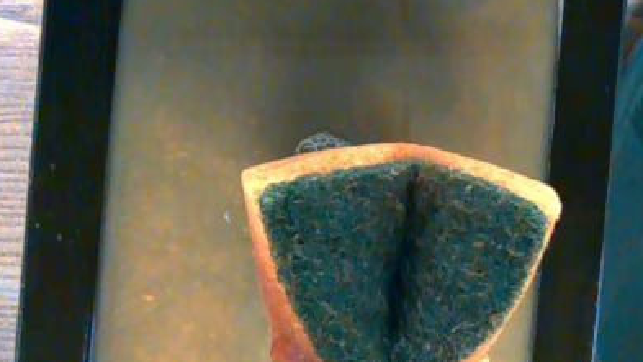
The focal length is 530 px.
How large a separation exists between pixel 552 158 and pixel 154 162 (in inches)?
6.19

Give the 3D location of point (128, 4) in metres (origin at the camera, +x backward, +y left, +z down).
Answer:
(-0.214, 0.072, -0.066)

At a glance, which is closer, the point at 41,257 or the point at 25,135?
the point at 41,257

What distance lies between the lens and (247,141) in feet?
0.697

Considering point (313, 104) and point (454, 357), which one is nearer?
point (454, 357)

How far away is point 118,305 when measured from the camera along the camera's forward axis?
210 mm

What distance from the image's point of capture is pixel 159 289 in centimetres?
21.1

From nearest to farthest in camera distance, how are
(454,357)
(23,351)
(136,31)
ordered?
(454,357), (23,351), (136,31)

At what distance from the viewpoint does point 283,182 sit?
8.5 centimetres

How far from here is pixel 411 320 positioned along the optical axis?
0.082 metres

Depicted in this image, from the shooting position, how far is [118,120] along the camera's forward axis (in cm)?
21.3

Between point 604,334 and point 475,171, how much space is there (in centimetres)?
16.6

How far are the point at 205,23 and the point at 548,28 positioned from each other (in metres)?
0.137

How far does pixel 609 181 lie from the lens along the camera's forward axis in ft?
0.569

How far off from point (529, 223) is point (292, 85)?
146mm

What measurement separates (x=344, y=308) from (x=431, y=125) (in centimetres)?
14.3

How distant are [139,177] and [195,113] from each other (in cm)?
3.2

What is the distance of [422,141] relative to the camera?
21.1 centimetres

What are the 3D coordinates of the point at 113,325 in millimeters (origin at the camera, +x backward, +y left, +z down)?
(-210, 78, 55)

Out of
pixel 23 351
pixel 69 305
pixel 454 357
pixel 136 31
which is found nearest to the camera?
pixel 454 357

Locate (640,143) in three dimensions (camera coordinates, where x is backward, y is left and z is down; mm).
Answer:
(-209, -134, -16)

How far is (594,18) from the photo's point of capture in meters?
0.191

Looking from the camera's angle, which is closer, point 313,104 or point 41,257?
point 41,257
